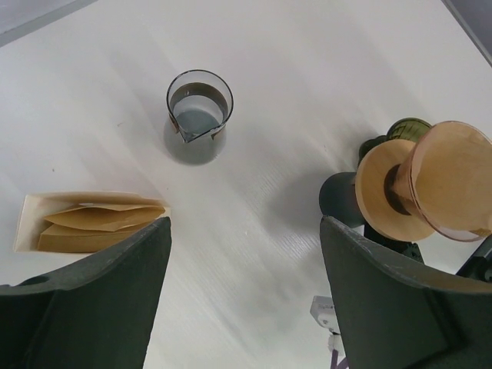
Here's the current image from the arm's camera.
Relative to the gripper, the brown paper coffee filter near (451, 163) is on the right.
The approach depth from the fingertips to the brown paper coffee filter near (451, 163) is about 5 in.
